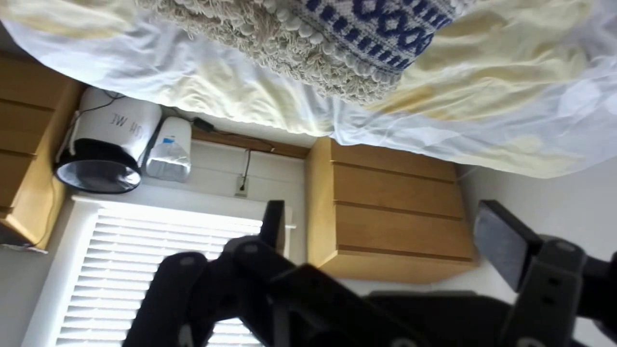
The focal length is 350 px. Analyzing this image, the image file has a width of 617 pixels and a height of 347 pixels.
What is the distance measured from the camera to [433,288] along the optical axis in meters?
2.313

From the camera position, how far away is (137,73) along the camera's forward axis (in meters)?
0.717

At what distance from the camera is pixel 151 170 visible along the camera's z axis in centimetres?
214.8

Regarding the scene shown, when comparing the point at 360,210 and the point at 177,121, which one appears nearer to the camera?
the point at 360,210

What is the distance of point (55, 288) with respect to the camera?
1662 millimetres

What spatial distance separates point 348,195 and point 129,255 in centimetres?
121.1

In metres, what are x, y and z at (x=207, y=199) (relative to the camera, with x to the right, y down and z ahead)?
(-0.661, 0.157, 2.253)

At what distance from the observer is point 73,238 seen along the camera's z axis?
1.794 metres

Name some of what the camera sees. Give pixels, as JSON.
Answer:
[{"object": "pillow", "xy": [347, 43]}]

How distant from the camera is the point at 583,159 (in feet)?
3.588

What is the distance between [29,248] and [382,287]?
190.2 centimetres

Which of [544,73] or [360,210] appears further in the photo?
[360,210]

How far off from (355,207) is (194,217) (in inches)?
37.18

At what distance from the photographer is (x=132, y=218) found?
1.995m

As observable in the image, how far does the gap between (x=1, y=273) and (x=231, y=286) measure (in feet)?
6.957

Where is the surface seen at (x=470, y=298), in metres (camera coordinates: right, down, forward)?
(0.043, 0.033, 0.095)

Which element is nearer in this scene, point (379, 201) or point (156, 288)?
point (156, 288)

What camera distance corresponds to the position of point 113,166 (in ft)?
5.777
